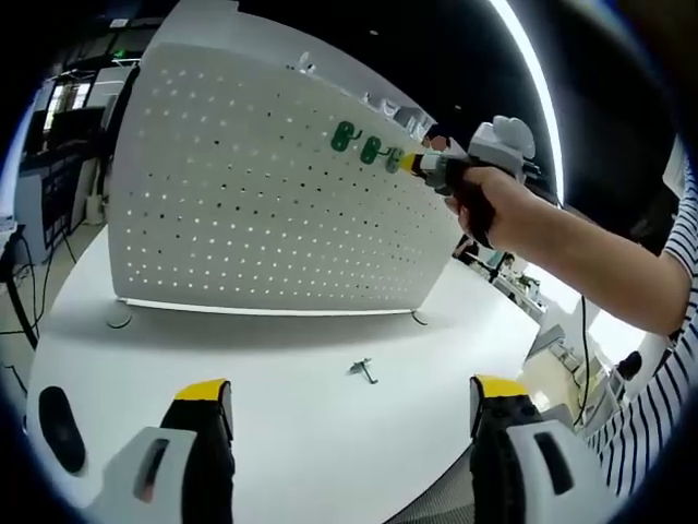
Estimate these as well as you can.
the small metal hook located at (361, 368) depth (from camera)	37.0 centimetres
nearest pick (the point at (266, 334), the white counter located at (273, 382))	The white counter located at (273, 382)
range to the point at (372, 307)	53.1 centimetres
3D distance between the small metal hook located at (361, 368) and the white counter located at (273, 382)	15.6 centimetres
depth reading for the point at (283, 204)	29.6 centimetres
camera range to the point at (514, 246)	17.8 centimetres
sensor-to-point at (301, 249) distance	35.2 centimetres
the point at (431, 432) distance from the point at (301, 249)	36.3 centimetres
